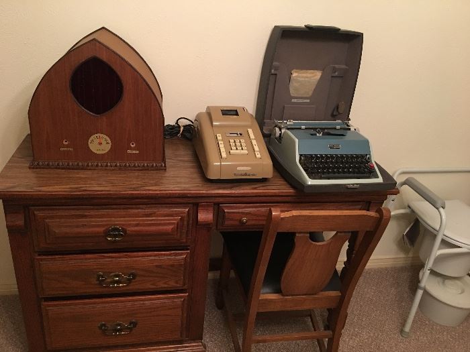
The distance between the lens and point <101, 209> is 1.78 m.
The distance between the lens and the typewriter at <315, 110> is 2.14 m.
The distance between the lens and the typewriter case lid at <308, 74> is 2.09 m.
The distance between the lens and the desk drawer at <109, 226> is 1.80 m.
The distance between the lens and the typewriter keyboard at <338, 166> is 1.92 m.
The distance between the lens and the black power cord at <179, 129> is 2.11 m.
From the viewpoint of this photo, point <426, 24> is 2.15 m away.
